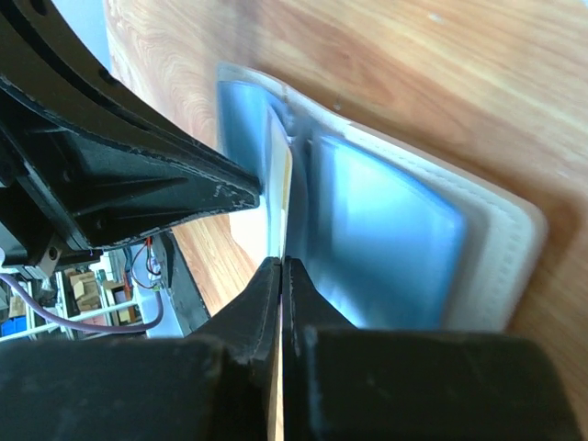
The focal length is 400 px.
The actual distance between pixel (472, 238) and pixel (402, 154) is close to 2.7cm.
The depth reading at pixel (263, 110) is 15.7cm.
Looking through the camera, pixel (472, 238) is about 9.0cm away.
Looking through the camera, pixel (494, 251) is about 8.6cm away.
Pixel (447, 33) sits 9.2cm from the camera.
